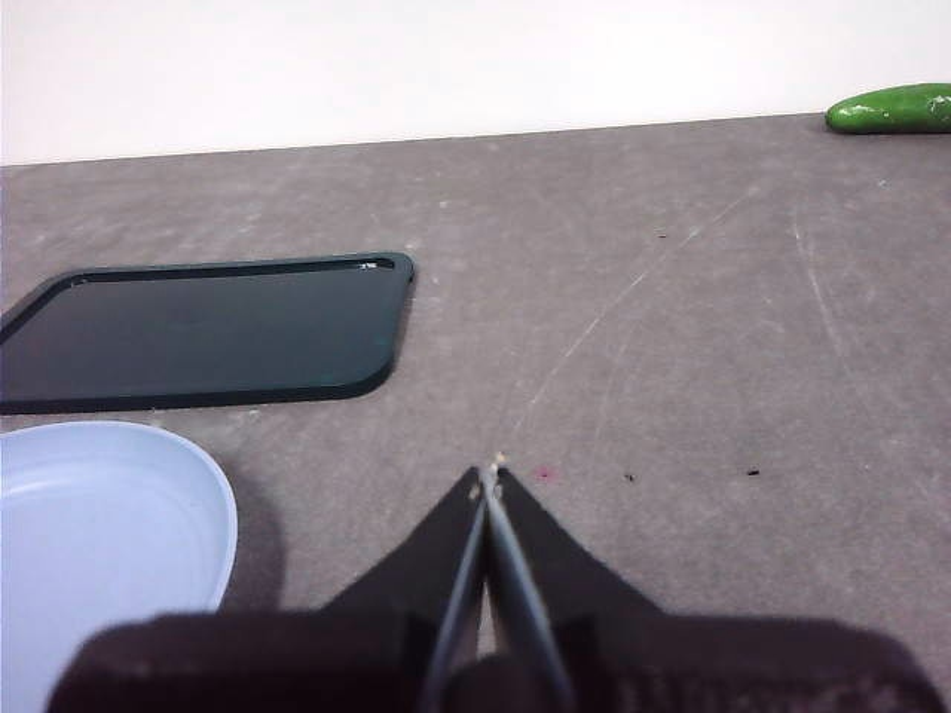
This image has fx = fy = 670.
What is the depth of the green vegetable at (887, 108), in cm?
62.6
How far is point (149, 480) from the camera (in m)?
0.31
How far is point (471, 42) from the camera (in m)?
0.69
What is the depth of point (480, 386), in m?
0.36
